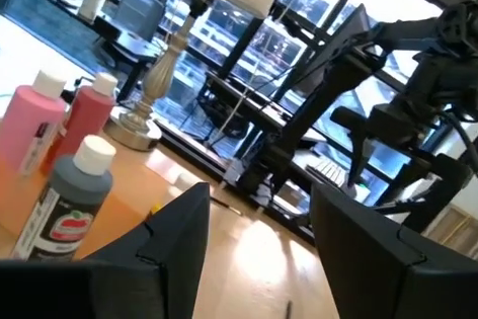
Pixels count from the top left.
Of the right or left border of the picture, which does the bottle at [76, 190] sit away from?
right
Is the bottle at [76, 190] inside a full-height crop that spans from the image's right edge to the gripper?
no
